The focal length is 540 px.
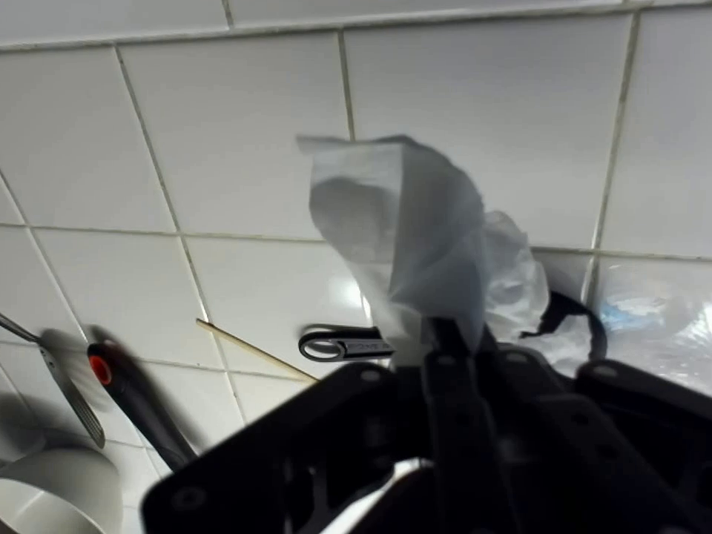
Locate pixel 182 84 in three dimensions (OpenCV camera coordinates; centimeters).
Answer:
(-8.3, -8.6, 25.9)

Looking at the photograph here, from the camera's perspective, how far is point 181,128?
273 mm

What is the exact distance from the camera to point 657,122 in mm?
212

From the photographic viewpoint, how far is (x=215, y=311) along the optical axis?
0.344 meters

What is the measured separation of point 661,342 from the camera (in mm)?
269

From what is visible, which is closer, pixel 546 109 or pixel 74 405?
pixel 546 109

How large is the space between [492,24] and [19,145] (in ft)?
0.869

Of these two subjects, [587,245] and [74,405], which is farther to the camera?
[74,405]

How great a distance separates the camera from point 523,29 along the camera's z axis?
8.11 inches

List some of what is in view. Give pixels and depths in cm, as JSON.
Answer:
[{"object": "white crumpled sheet", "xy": [428, 230], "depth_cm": 15.4}]

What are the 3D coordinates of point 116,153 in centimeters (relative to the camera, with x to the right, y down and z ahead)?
(-12.9, -6.1, 29.4)

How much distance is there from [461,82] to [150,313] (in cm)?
25.2

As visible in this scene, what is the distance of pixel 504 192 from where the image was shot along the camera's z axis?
0.806 feet

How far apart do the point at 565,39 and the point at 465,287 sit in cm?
11.6

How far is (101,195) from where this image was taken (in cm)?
31.4

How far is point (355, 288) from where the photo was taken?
0.990 ft

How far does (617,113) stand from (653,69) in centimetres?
1.9
